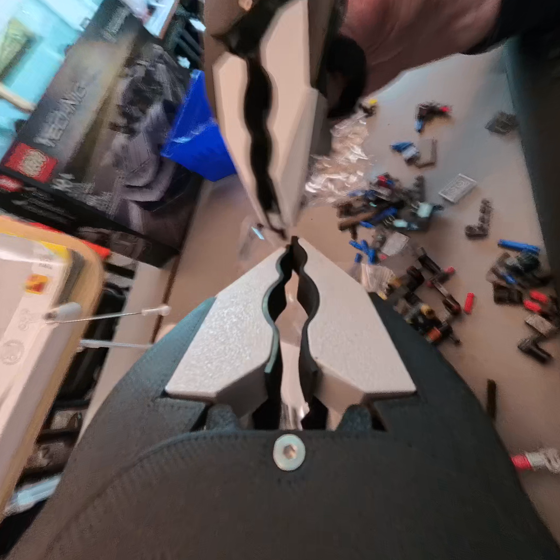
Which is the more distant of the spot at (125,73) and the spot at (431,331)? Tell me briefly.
The spot at (125,73) is further away.
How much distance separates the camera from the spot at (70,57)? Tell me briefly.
Looks like 0.395m.
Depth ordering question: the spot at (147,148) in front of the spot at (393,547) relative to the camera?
no
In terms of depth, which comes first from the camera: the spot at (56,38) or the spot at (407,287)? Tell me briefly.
The nearer one is the spot at (407,287).
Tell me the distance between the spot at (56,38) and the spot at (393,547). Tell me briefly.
I get 7.451m.
